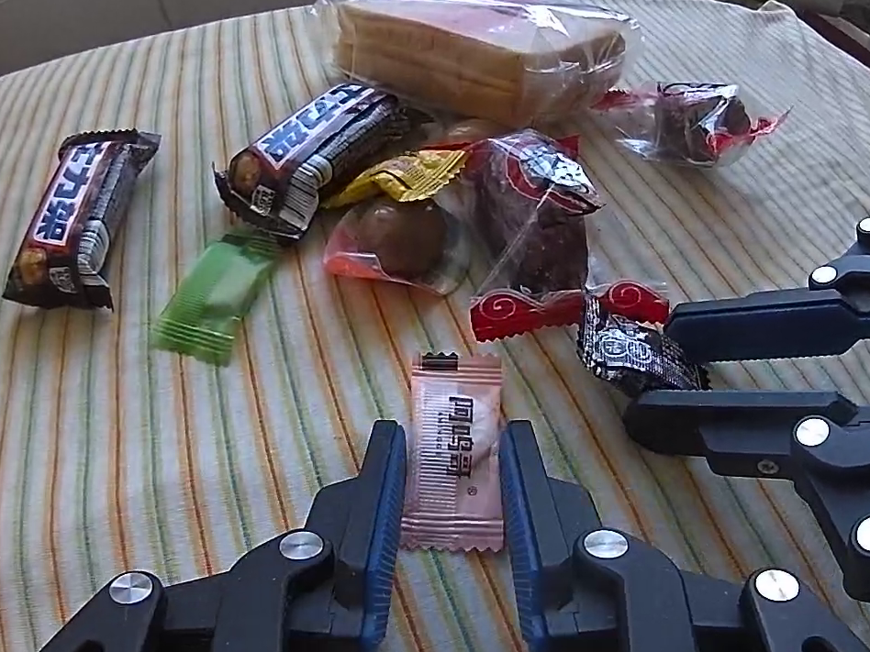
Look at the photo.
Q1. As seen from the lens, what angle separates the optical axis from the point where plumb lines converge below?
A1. Approx. 38°.

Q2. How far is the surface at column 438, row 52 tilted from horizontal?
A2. Approx. 81°.

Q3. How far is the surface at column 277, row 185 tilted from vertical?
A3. Approx. 54°.

